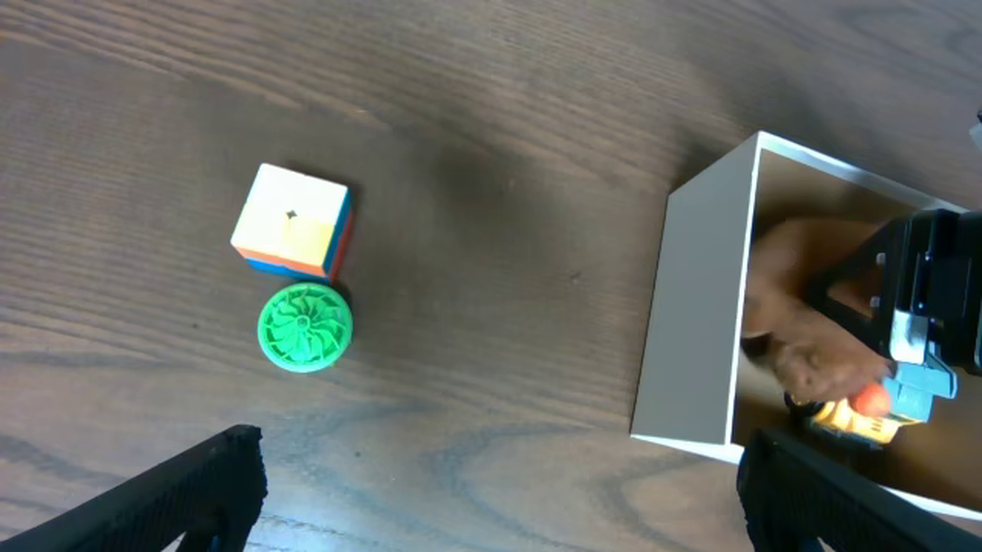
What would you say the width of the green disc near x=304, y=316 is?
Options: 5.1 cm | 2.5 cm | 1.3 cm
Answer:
5.1 cm
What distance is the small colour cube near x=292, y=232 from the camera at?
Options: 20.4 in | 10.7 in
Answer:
10.7 in
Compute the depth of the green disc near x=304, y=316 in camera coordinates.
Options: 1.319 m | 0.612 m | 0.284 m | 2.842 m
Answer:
0.284 m
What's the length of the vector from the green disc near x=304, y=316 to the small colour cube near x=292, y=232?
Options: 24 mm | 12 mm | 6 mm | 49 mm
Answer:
49 mm
